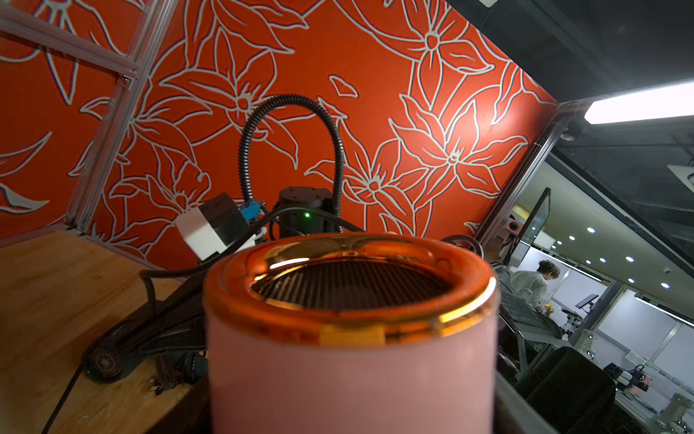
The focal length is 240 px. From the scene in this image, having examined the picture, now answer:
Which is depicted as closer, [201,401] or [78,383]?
[201,401]

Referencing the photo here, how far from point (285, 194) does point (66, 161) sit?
2.073 ft

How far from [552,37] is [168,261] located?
3.361 meters

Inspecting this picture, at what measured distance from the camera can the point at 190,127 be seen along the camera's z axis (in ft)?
2.067

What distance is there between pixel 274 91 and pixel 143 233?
0.514 metres

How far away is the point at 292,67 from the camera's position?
625 mm

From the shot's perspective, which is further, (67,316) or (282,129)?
(282,129)

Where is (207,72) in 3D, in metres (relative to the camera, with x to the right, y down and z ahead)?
(-0.360, -0.323, 0.608)

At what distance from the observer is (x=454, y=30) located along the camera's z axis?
0.644 m

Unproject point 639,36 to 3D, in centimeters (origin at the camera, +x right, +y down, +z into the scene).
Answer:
(250.1, -140.7, 209.9)

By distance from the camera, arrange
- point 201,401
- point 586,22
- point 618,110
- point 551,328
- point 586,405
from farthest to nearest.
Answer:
1. point 586,22
2. point 586,405
3. point 551,328
4. point 618,110
5. point 201,401

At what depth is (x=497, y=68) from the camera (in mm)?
675

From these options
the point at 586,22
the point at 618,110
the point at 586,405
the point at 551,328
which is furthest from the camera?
the point at 586,22

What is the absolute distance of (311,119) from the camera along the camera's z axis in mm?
656

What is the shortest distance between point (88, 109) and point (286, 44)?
0.458 meters

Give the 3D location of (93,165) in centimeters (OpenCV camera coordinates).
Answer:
(-63.6, -10.2, 59.8)

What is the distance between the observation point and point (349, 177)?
27.53 inches

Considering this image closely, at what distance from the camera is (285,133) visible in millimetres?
657

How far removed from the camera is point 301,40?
0.614 meters

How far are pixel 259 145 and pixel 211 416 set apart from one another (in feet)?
2.187

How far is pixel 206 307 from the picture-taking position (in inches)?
2.49

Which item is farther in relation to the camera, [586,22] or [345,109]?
[586,22]

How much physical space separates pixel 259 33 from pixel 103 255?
62.0cm
